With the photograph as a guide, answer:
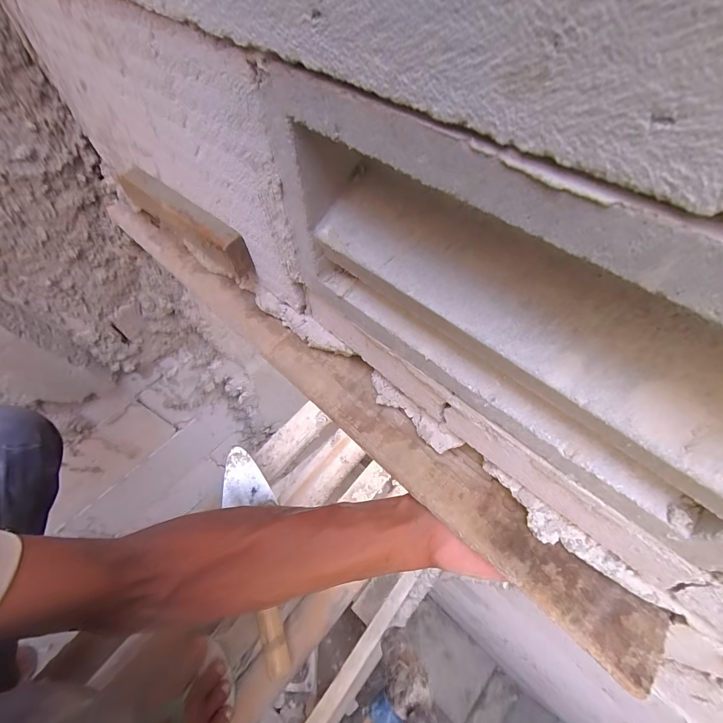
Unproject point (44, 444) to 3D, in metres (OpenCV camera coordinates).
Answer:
(-0.384, 0.100, 0.427)

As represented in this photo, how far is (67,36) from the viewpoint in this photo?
0.28m

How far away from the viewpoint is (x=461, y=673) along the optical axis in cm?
151.6

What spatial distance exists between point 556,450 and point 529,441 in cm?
1.6

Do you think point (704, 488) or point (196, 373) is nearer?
point (704, 488)

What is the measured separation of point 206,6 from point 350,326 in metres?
0.19

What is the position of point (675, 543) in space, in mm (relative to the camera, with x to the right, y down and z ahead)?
(156, 90, 174)

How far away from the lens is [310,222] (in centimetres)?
22.0

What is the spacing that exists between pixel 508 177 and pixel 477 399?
0.14 meters

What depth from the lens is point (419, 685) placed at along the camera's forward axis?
0.32 metres

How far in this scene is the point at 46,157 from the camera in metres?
0.42

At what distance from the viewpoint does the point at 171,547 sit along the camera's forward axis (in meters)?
0.28

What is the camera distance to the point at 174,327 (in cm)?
68.4

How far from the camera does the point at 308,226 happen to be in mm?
223

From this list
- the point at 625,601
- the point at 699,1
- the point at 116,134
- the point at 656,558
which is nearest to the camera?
the point at 699,1

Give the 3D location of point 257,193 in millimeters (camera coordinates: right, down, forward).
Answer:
(-71, -115, 236)

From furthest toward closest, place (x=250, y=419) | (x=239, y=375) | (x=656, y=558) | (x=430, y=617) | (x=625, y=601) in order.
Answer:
1. (x=430, y=617)
2. (x=250, y=419)
3. (x=239, y=375)
4. (x=625, y=601)
5. (x=656, y=558)

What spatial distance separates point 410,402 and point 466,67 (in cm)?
23.2

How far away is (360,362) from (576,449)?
0.657 ft

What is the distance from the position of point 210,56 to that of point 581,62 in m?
0.18

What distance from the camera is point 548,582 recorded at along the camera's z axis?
0.807ft

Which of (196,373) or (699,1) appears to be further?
(196,373)

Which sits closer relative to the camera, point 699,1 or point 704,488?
point 699,1
